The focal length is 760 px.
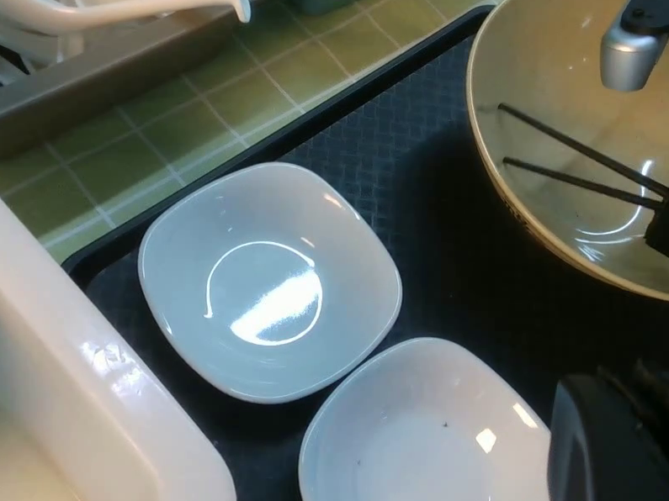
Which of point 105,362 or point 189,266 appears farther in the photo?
point 189,266

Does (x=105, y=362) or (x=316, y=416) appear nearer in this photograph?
(x=105, y=362)

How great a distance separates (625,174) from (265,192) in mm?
217

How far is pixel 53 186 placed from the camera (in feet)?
1.40

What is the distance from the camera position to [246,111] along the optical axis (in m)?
0.48

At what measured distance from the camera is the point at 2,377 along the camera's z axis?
1.073 feet

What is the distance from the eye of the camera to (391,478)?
15.17 inches

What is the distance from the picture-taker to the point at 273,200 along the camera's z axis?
16.70 inches

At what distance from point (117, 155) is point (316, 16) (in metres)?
0.18

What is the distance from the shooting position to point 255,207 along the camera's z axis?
1.383 ft

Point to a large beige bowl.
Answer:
(551, 54)

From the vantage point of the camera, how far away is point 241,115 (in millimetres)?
476

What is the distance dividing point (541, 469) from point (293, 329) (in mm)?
144

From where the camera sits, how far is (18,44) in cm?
41.6

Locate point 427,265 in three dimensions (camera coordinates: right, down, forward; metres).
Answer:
(0.055, 0.009, 0.450)

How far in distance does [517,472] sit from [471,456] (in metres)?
0.02

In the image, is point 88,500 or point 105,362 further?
point 88,500

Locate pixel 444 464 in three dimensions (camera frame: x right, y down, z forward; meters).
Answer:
(0.057, 0.111, 0.395)
